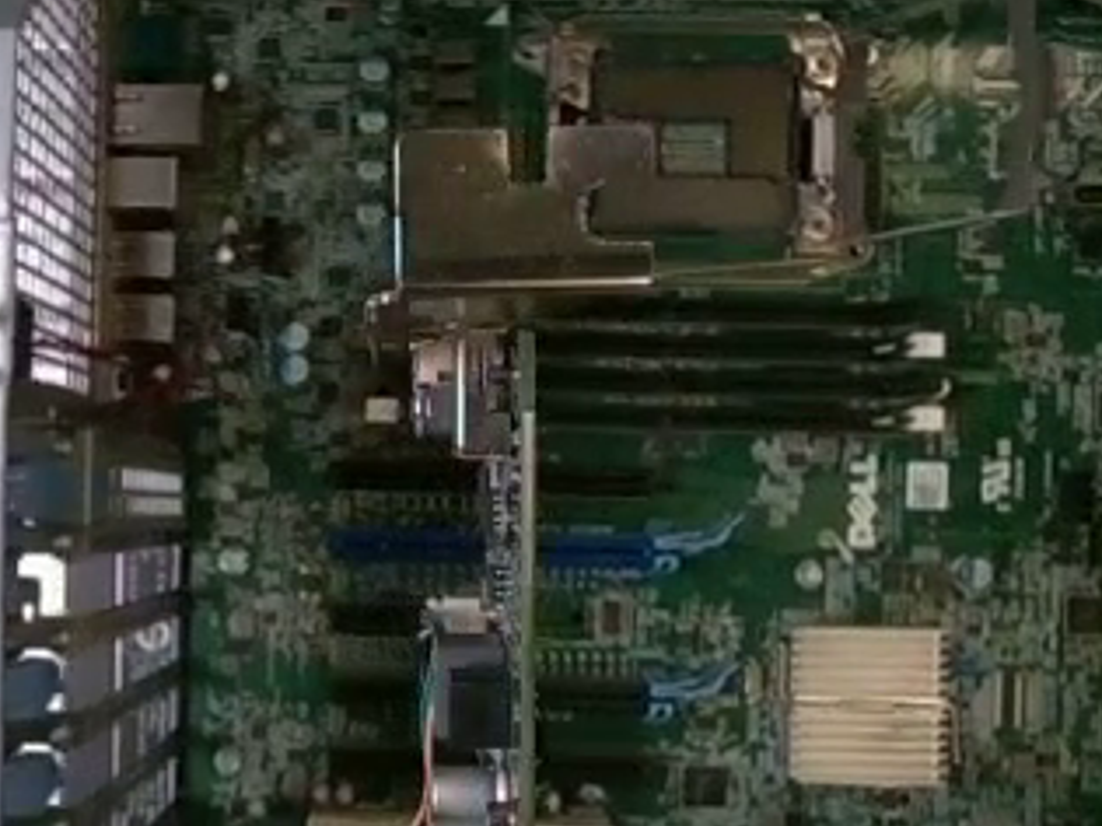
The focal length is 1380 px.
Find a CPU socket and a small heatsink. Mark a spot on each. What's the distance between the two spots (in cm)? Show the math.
CPU socket: at (687, 148), depth ≈ 39.4 cm
Small heatsink: at (869, 708), depth ≈ 38.9 cm
Offset in the image plane ≈ 16.7 cm
Depth offset = 39.4 − 38.9 = 0.5 cm
Straight-line distance = √(offset in the image plane² + depth offset²) = √(16.7² + 0.5²) = 16.7 cm
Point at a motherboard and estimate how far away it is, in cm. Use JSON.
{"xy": [879, 463], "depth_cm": 39.2}
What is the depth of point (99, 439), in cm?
30.5
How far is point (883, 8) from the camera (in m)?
0.391
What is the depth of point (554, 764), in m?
0.396
